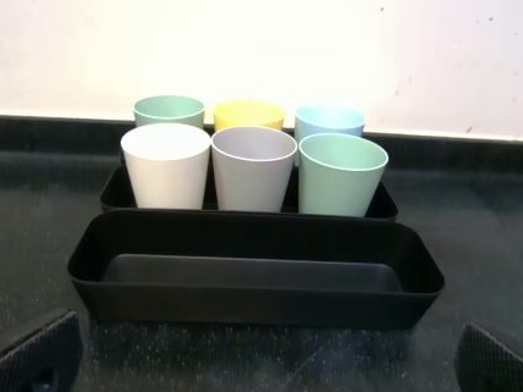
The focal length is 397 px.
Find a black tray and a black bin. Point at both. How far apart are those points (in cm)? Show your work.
Black tray: at (116, 192), depth ~ 37.9 cm
Black bin: at (257, 302), depth ~ 26.6 cm
Gap across the image ~ 15.5 cm
Depth gap = 37.9 - 26.6 = 11.3 cm
Distance = sqrt(gap across the image**2 + depth gap**2) = sqrt(15.5**2 + 11.3**2) = 19.2 cm
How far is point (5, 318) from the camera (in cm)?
28.2
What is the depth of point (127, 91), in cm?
46.5
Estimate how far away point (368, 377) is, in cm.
25.6
